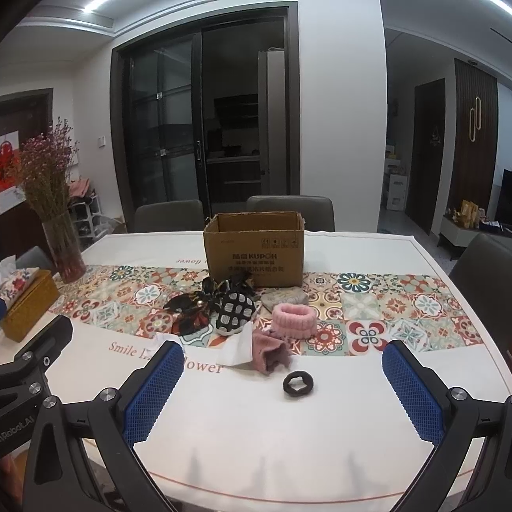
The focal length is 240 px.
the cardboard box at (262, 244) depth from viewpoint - 21.2 inches
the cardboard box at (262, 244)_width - 8.9 inches
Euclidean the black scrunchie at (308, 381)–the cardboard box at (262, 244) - 12.2 inches
